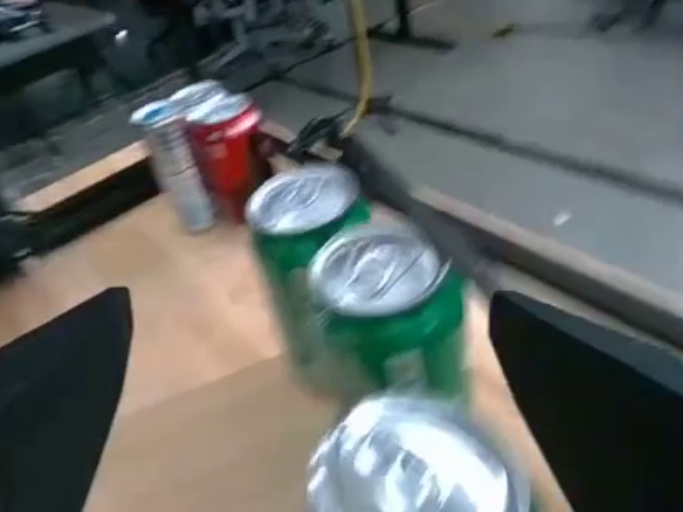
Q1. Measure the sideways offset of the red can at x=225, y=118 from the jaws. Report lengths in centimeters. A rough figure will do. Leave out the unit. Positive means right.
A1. -6

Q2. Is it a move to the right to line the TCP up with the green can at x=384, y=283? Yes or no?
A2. Yes

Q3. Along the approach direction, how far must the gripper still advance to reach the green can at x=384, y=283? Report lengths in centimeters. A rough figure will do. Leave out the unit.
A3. 9

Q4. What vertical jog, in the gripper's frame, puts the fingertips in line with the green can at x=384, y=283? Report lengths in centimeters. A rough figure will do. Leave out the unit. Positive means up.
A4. -4

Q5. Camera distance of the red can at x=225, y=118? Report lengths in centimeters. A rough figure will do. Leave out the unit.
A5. 50

